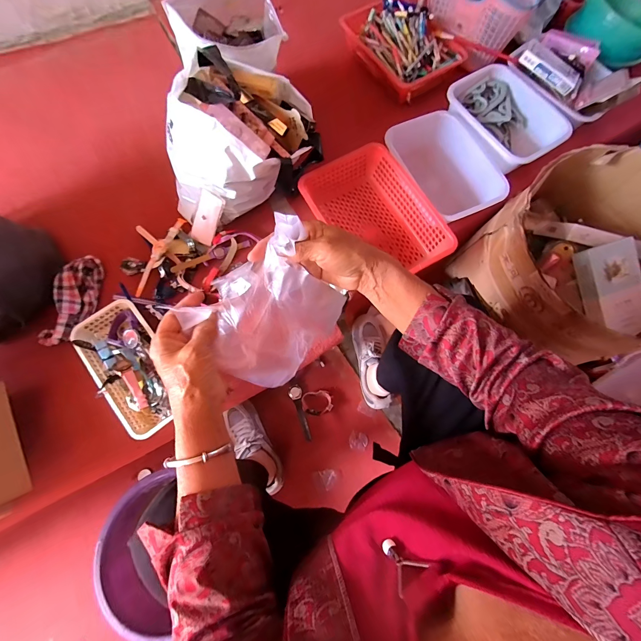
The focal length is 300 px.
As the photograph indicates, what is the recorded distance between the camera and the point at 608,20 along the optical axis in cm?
80.2

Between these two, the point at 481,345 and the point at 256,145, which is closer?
the point at 481,345

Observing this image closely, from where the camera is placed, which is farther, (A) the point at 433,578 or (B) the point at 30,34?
(B) the point at 30,34

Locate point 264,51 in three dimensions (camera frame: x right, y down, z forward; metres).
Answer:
(-0.112, -0.533, 0.586)

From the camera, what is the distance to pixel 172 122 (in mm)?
553

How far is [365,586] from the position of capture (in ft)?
0.76

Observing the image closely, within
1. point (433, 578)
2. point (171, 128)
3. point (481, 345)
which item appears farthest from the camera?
point (171, 128)

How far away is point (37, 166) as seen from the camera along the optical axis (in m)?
0.76

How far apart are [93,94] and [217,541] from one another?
118.4 centimetres

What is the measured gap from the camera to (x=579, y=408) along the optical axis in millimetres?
231

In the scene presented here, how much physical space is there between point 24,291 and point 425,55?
3.761 ft

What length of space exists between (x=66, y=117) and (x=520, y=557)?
127.7cm

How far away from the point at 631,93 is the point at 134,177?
1291mm

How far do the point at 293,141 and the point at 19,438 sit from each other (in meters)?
0.77

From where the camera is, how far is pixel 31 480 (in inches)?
19.78

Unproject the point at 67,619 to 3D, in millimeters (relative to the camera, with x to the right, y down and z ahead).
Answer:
(-534, 632, 625)

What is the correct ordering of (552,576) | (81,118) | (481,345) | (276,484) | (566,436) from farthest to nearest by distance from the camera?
(81,118)
(276,484)
(481,345)
(566,436)
(552,576)

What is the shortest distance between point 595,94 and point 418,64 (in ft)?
1.48

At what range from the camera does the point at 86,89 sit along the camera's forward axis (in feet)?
2.85

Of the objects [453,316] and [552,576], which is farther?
[453,316]

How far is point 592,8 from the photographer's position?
81.6 centimetres

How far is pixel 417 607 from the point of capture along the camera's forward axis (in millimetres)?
185

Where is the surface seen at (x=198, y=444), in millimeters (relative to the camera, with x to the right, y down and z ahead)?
(-115, 117, 279)
